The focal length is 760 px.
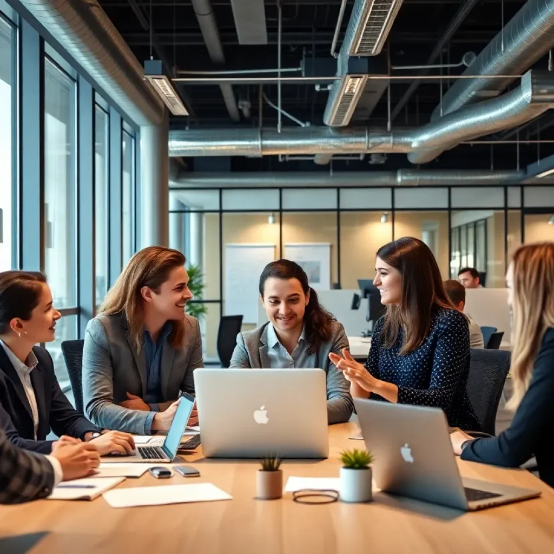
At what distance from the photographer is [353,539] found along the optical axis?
162 cm

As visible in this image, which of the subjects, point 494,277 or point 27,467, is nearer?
point 27,467

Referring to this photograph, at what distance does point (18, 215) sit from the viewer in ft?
19.0

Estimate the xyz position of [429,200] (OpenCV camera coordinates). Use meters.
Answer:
(2.80, -1.40, 13.89)

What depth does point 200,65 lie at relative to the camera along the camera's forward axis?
9.24 meters

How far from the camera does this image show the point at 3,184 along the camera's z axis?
5.65m

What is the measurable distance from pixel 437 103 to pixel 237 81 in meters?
5.33

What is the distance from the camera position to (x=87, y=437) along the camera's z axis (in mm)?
2725

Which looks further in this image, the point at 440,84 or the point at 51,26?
the point at 440,84

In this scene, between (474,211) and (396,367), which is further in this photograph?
(474,211)

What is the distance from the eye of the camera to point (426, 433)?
1.81 meters

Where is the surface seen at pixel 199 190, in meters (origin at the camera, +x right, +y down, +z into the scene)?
(-1.42, -1.58, 13.90)

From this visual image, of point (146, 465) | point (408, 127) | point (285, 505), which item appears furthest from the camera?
point (408, 127)

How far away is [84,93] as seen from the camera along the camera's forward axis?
26.0ft

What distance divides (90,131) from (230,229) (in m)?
6.19

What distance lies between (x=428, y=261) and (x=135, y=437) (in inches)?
52.1

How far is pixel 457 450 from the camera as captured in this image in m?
2.34

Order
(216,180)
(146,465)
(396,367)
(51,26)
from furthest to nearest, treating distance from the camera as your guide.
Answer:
(216,180) → (51,26) → (396,367) → (146,465)

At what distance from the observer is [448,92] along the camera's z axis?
9234mm

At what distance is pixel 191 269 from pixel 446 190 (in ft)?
15.9

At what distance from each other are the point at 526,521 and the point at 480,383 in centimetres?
158

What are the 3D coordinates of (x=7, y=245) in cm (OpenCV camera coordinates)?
(-202, -23, 568)

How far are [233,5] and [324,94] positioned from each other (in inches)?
208
